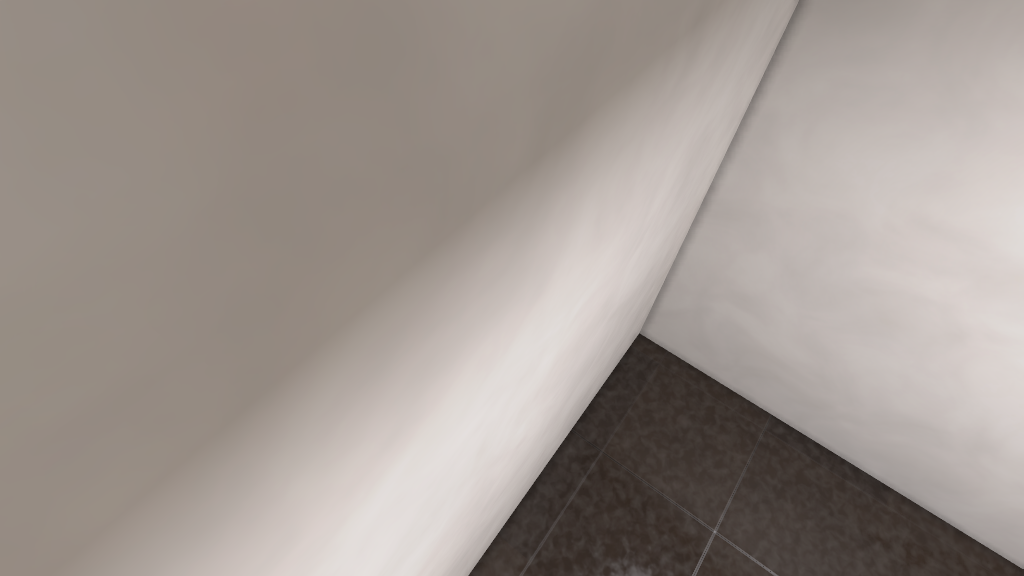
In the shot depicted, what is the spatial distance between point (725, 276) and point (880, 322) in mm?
577

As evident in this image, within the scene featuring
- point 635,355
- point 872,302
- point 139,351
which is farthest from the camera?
point 635,355

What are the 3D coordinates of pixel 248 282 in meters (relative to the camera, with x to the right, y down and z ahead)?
(-0.157, -0.003, 0.316)

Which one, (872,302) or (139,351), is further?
(872,302)

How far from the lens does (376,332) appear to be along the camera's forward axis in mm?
477

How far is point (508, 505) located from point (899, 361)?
5.282 ft

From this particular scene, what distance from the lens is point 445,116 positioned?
1.283 feet

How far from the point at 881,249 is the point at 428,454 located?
171.3 centimetres

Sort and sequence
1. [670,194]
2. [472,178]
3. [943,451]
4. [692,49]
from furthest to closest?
1. [943,451]
2. [670,194]
3. [692,49]
4. [472,178]

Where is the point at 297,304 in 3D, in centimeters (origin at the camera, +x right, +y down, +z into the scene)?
(-14.8, 1.1, 36.5)

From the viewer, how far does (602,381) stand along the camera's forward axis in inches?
104.76

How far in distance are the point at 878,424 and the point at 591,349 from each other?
1.53 metres

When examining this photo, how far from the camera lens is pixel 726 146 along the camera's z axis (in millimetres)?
1812

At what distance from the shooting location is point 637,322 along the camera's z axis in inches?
99.88

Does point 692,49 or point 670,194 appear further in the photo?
point 670,194

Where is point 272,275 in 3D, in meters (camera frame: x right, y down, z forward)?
(-0.149, -0.008, 0.330)

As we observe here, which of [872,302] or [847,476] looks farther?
[847,476]

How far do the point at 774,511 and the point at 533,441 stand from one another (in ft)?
4.80

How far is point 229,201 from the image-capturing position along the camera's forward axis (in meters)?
0.28

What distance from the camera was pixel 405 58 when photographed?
12.82 inches

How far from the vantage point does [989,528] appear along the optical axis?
7.602ft

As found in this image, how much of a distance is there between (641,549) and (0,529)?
2.46 m

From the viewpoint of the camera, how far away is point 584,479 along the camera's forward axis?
2.50 meters
